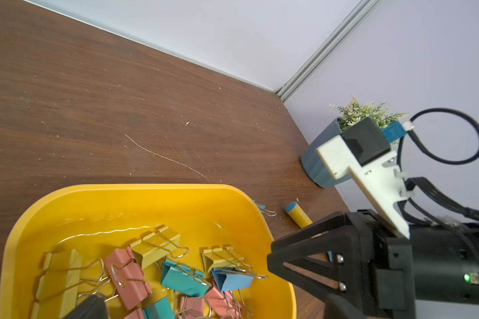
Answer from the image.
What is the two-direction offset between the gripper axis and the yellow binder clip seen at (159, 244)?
2.3 inches to the left, then 3.6 inches down

